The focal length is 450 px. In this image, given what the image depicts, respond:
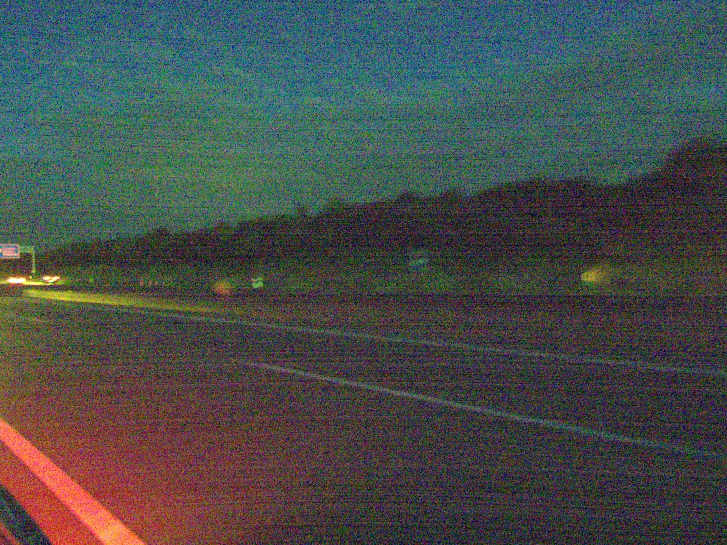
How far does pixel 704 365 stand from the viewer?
268 inches

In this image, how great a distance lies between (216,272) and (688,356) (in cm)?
5779

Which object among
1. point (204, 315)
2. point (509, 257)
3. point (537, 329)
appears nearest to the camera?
point (537, 329)

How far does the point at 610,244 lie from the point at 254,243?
135ft

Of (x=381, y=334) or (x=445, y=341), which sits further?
(x=381, y=334)

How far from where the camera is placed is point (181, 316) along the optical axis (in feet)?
55.1

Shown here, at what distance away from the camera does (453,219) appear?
4029cm

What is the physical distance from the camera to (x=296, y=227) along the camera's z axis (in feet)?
176

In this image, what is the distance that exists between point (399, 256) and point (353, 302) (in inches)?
1131

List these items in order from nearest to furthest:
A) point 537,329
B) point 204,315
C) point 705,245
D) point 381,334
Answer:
point 537,329, point 381,334, point 204,315, point 705,245

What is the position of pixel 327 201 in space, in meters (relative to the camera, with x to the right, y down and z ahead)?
(-4.11, -7.84, 51.28)

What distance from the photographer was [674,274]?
25.6m

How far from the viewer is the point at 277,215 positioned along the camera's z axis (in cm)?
6197

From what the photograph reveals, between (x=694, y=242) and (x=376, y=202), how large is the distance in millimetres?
36716

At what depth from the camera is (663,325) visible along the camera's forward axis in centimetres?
828

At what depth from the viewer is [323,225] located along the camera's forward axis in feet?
174

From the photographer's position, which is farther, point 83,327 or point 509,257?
point 509,257

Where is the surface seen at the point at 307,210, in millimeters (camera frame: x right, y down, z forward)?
(-8956, -9654, 72598)

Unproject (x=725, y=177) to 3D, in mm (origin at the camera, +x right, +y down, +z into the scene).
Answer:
(20904, -5341, 26376)

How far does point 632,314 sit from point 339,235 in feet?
135

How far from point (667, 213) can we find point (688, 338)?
80.8 feet

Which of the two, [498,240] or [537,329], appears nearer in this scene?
[537,329]

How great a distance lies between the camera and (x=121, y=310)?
797 inches
